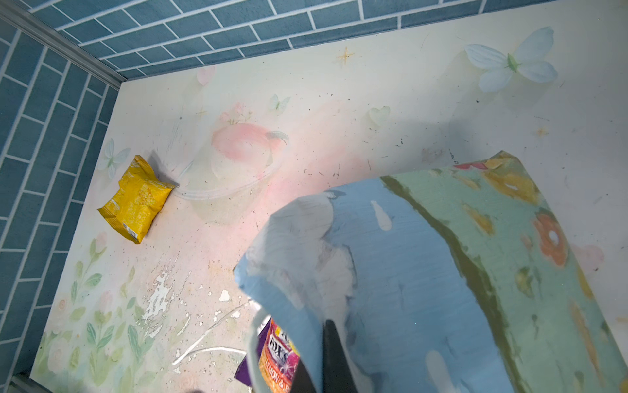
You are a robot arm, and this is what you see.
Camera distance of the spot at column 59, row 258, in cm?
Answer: 55.3 cm
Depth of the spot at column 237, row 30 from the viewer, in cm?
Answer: 45.2 cm
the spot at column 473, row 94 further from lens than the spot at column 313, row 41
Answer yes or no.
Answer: No
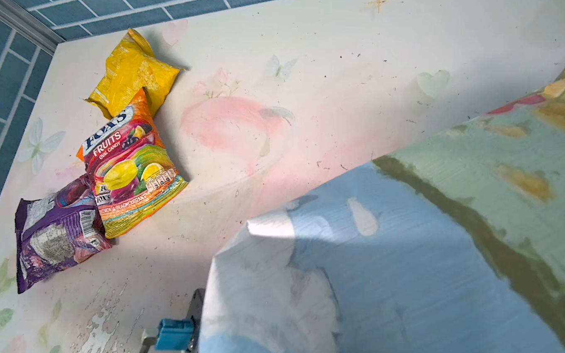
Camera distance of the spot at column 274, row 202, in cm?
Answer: 33.7 cm
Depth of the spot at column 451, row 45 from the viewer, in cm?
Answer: 31.9 cm
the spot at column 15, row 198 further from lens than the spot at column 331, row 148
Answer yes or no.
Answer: Yes
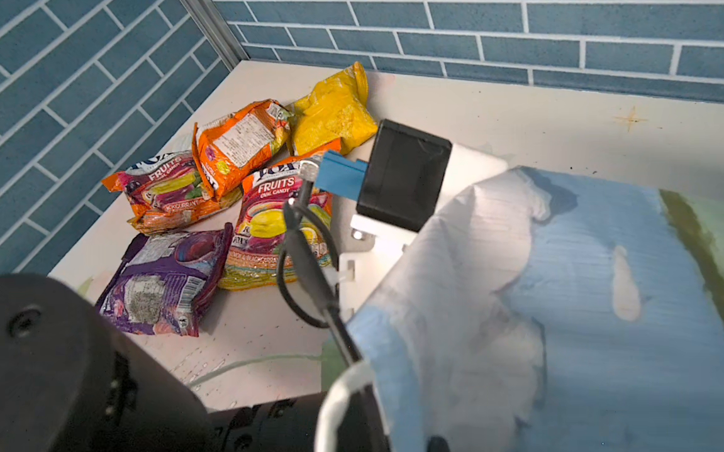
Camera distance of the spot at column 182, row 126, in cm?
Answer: 78.4 cm
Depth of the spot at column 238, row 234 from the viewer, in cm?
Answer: 49.0 cm
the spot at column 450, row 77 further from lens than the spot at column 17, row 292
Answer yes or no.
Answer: Yes
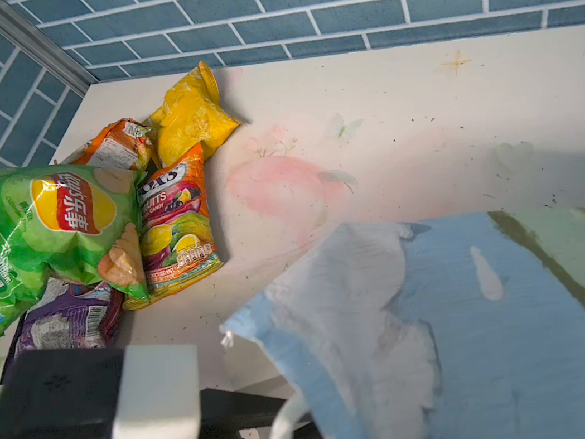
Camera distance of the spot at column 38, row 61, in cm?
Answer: 74.7 cm
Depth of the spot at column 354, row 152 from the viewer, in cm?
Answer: 43.1 cm
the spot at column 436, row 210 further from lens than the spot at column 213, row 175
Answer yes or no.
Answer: No
